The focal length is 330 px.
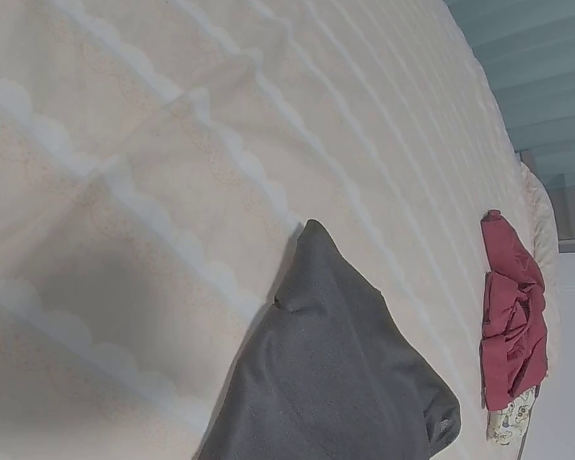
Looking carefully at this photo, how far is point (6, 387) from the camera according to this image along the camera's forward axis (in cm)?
9.7

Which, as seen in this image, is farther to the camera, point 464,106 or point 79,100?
point 464,106

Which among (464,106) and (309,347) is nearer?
(309,347)

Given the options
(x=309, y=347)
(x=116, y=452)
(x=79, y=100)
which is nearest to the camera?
(x=116, y=452)

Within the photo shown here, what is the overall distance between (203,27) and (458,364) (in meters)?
0.530

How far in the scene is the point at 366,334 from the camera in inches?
9.76

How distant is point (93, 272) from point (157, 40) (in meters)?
0.156

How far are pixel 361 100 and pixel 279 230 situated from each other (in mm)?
210

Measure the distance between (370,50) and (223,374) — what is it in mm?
424

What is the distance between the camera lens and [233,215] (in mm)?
210

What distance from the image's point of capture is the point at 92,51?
0.166 metres

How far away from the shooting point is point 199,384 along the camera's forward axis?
0.547ft

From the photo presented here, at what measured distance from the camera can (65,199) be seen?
0.138m

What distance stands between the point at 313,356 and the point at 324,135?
0.621 ft

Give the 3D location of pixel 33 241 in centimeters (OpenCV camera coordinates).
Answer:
(-11.2, -0.1, 12.3)

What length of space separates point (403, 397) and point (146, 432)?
0.800ft

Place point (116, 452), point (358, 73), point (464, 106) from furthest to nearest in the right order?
1. point (464, 106)
2. point (358, 73)
3. point (116, 452)

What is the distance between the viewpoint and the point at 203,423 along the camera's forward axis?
16.2cm

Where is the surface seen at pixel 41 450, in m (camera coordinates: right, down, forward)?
(-0.109, 0.096, 0.099)

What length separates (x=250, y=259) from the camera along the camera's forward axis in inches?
8.37

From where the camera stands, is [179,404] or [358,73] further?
[358,73]

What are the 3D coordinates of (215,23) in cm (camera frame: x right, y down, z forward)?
(-4.5, -15.9, 24.0)

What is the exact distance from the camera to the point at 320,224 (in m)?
0.250
